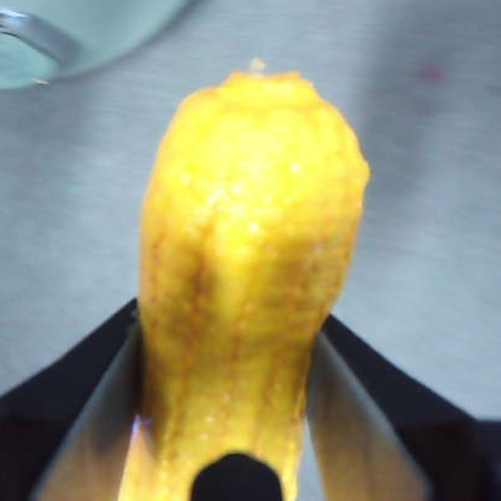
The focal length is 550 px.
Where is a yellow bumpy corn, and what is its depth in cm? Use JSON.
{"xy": [253, 201], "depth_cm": 9.2}
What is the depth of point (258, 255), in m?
0.09
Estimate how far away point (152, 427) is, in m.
0.11
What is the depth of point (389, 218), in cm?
30.8
